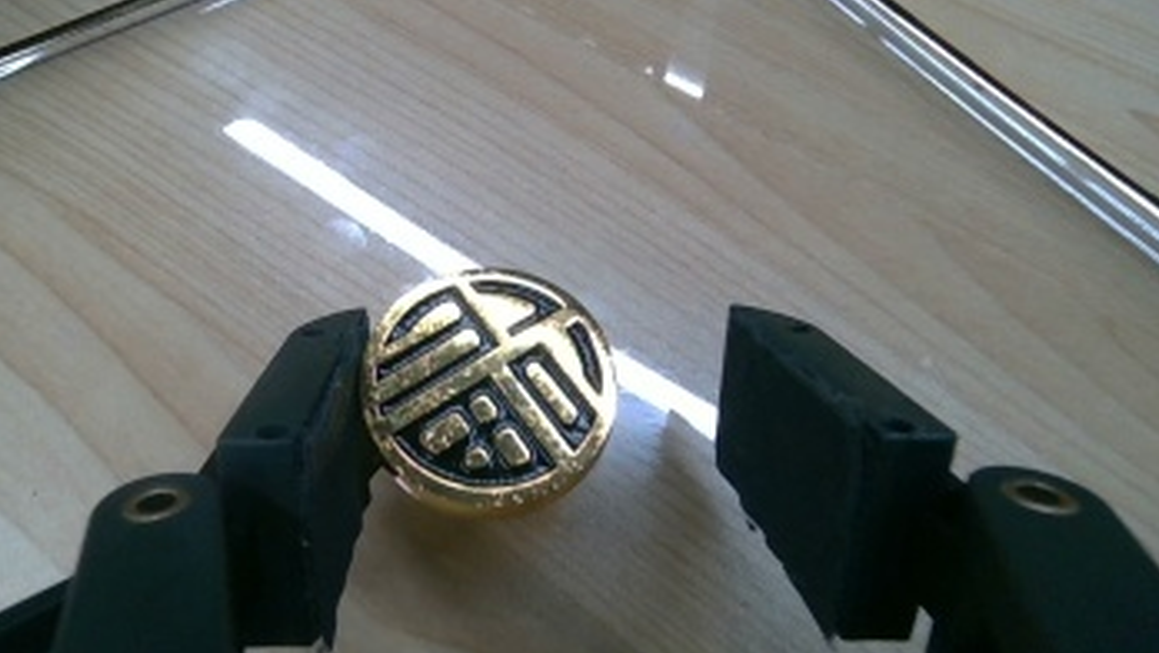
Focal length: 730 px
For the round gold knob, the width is 0.028 m.
